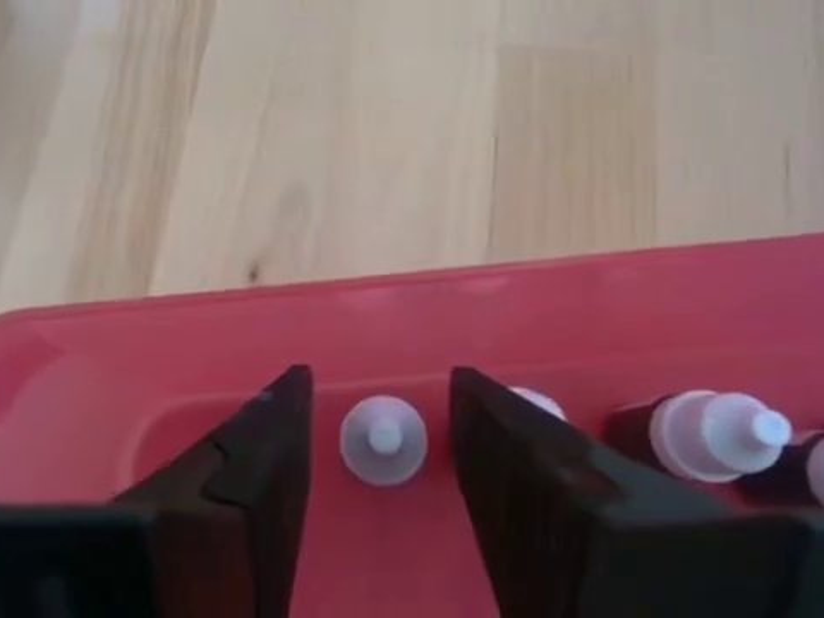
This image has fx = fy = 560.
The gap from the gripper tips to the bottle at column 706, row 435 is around 0.059 m.
